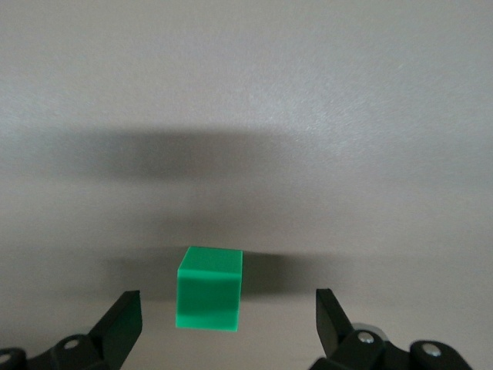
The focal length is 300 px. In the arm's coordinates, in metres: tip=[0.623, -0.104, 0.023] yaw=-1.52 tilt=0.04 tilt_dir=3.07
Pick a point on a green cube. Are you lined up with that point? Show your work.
Green cube: at (209, 288)
Where the gripper would land: (228, 294)
Error right in the picture ≈ -0.010 m
Error up in the picture ≈ 0.006 m
Picture right, in the arm's axes = (cos(yaw), sin(yaw)) = (cos(-1.52), sin(-1.52)) = (0.051, -0.999)
Picture up, in the arm's axes = (-sin(yaw), cos(yaw)) = (0.999, 0.051)
Move = error right × picture right + error up × picture up = -0.010 × (0.051, -0.999) + 0.006 × (0.999, 0.051) = (0.005, 0.010) m
Target = tip + move = (0.623, -0.104) + (0.005, 0.010) = (0.628, -0.094) m
Length of the move = √(0.005² + 0.010²) = 0.011 m
Lined up (within 0.02 m)? 0.011 < 0.02, so yes
